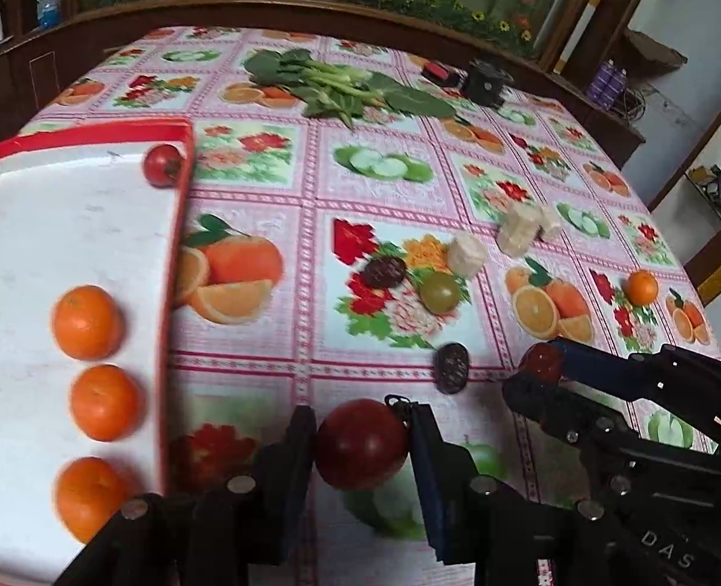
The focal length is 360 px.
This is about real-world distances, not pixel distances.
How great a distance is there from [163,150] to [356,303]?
0.16m

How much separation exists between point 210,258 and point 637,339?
34.9 cm

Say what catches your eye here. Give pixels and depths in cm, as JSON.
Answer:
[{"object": "green tomato", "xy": [439, 292], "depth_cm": 20.1}, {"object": "fruit-print tablecloth", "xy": [259, 198], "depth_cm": 23.5}, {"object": "red tray", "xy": [170, 245], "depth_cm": 16.1}]

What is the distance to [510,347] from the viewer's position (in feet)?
0.70

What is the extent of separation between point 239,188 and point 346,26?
3.517 ft

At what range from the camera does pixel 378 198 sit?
10.34 inches

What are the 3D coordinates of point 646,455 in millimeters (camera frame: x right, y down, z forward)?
(91, 49, 79)

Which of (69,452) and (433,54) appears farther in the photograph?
(433,54)

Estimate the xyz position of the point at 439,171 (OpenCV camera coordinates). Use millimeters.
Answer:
(70, -110, 309)

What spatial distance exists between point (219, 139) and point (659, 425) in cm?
43.7

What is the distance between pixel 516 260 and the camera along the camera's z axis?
10.46 inches

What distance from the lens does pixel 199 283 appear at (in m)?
0.18

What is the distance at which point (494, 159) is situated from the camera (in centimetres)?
36.3

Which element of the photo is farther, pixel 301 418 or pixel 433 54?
pixel 433 54

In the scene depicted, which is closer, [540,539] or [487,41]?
[540,539]

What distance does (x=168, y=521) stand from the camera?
63mm

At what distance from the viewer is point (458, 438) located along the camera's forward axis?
0.17 metres

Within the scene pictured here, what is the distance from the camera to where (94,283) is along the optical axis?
163 millimetres
